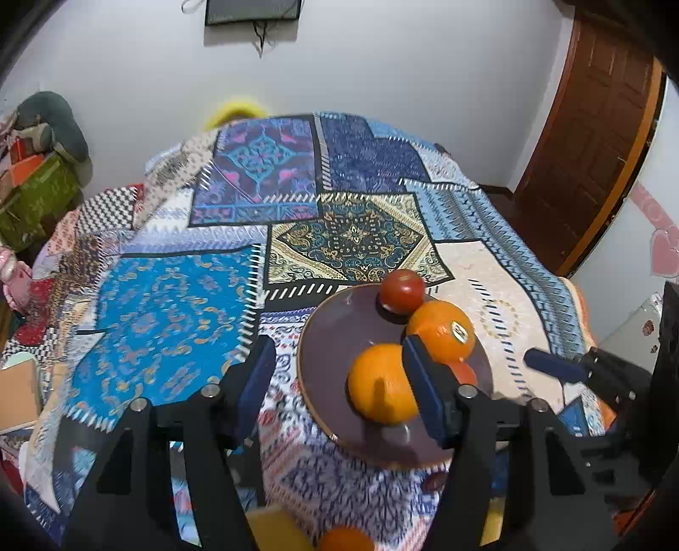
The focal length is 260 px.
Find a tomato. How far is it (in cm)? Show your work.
Location: (402, 289)
Opposite edges: (379, 292), (425, 292)
Apparent size = 425 − 379 = 46 px
Actual size ≈ 4.5 cm
Distance = focal length × actual size ÷ apparent size = 260 × 4.5 ÷ 46 = 25.4 cm
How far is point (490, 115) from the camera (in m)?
1.315
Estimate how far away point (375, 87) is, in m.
1.075
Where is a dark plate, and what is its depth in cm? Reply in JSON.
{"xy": [350, 322], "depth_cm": 24.8}
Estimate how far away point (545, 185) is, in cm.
149.3
